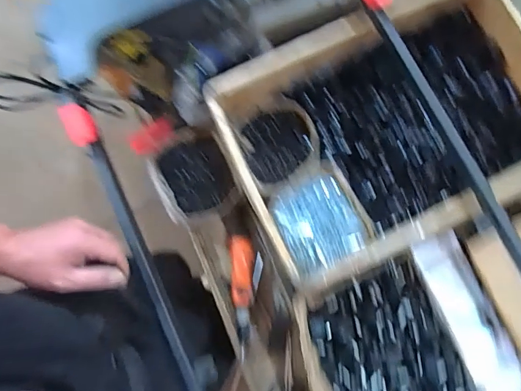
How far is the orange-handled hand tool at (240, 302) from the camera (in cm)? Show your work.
Edge pixels: (237, 234), (244, 354)
Actual span across the view ≈ 22.9 cm
Apparent span = √((244 - 237)² + (354 - 234)²) = 120 px
Focal length ≈ 400 px
Distance = focal length · actual span / apparent span = 400 · 22.9 / 120 = 76.3 cm
